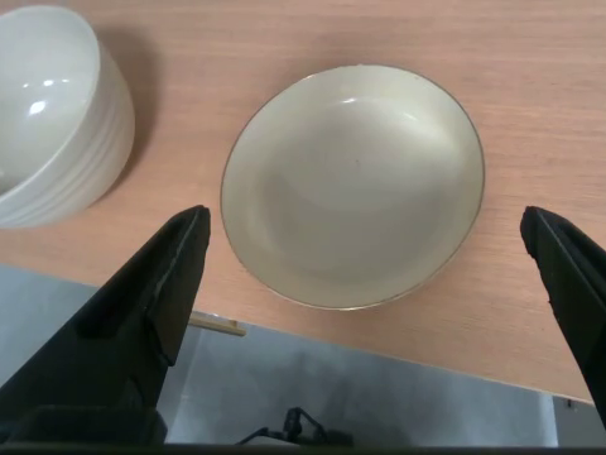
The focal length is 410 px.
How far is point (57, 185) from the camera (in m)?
0.225
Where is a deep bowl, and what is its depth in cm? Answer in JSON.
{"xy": [23, 114], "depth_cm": 29.6}
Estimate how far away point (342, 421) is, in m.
0.924
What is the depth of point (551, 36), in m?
0.249
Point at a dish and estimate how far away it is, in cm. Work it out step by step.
Pixel: (352, 183)
Edges: (278, 294), (426, 80)
Apparent span = sqrt((426 - 278)^2 + (294 - 80)^2) = 260 px
True span ≈ 14.0 cm
Depth = focal length * true span / apparent span = 410 * 14.0 / 260 = 22.1 cm
